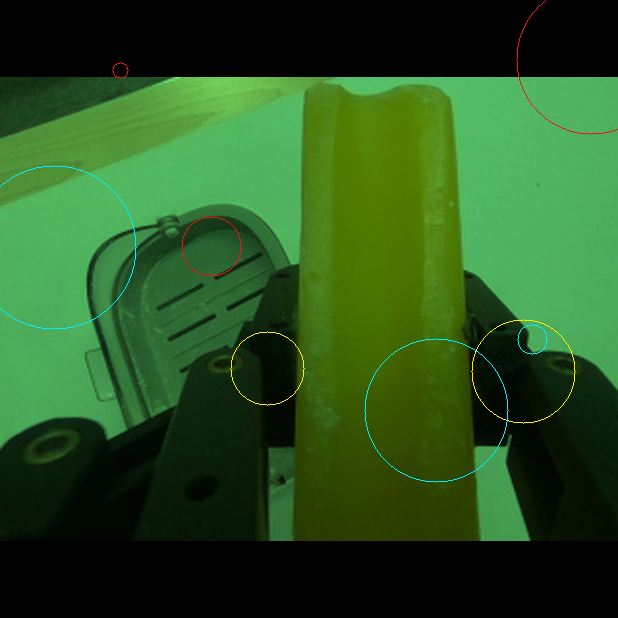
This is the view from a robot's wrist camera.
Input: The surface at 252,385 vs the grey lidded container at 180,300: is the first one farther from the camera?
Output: No
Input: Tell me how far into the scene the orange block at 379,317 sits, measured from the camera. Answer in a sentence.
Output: Along the camera's viewing axis, the orange block at 379,317 is 3.1 inches out.
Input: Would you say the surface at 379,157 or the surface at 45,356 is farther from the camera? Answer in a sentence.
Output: Looking at the surface at 379,157 and the surface at 45,356, the one further back is the surface at 45,356.
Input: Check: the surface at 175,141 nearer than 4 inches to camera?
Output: No
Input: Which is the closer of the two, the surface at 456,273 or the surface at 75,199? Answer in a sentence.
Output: Depth-wise, of the surface at 456,273 and the surface at 75,199, the nearer is the surface at 456,273.
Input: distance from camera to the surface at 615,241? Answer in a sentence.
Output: The estimated depth of the surface at 615,241 from the camera is 9.7 inches.
